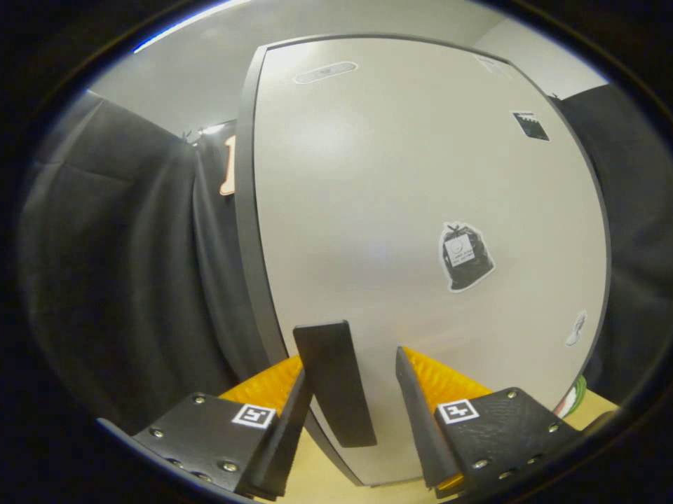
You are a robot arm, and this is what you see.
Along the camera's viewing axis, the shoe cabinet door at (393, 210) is 142 millimetres out.
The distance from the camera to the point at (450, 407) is 57 millimetres.
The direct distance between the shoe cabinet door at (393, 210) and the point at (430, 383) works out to 118 millimetres.
